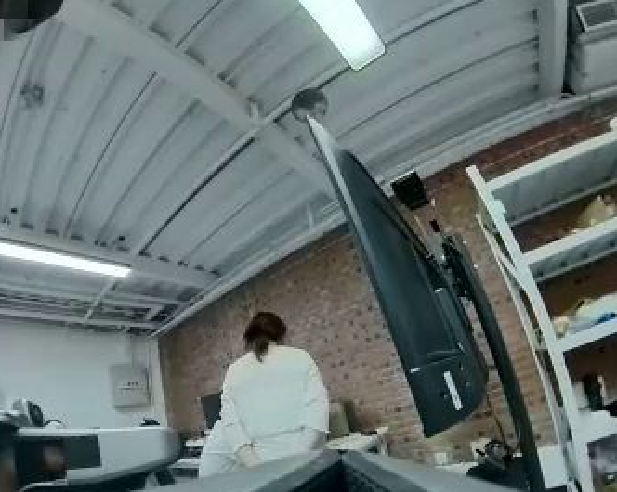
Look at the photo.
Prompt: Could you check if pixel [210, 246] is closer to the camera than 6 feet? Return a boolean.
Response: False

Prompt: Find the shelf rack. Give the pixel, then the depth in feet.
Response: [547, 392], 3.7 feet

